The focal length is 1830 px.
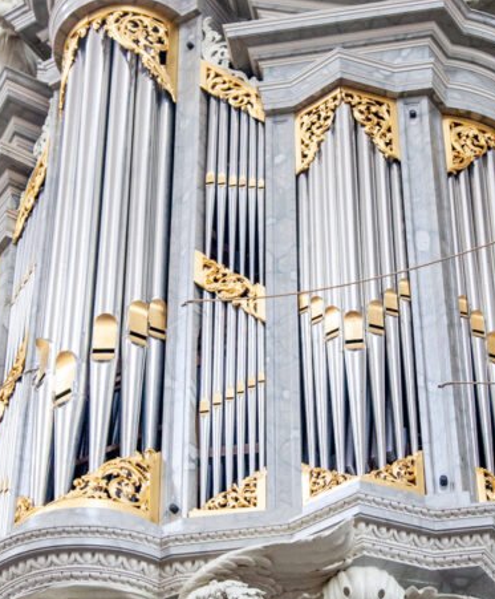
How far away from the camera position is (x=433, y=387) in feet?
27.9

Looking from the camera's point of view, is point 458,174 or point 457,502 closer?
point 457,502

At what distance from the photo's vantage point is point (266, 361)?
8.81m

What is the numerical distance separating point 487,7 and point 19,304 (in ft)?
13.7

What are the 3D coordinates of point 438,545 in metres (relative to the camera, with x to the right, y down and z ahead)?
(0.82, 1.05, 7.93)

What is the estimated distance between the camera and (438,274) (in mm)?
8936

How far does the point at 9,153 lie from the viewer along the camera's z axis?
11150 millimetres

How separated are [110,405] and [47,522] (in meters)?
0.71

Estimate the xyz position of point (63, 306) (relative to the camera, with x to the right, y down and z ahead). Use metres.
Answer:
(-0.93, 0.03, 9.19)

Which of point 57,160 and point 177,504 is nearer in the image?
point 177,504

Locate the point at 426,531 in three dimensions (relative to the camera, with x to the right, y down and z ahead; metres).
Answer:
(0.77, 1.00, 7.93)

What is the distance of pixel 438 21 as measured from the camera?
9965mm

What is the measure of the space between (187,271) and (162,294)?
17 cm

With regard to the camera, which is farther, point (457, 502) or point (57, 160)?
point (57, 160)

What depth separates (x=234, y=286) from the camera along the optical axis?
30.0 feet

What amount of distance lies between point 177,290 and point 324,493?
1.52 meters

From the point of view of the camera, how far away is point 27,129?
11.3 meters

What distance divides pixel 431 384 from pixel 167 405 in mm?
1263

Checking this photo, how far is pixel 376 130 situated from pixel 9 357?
7.72 feet

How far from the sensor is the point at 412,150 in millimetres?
9482

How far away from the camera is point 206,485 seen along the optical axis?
850 centimetres
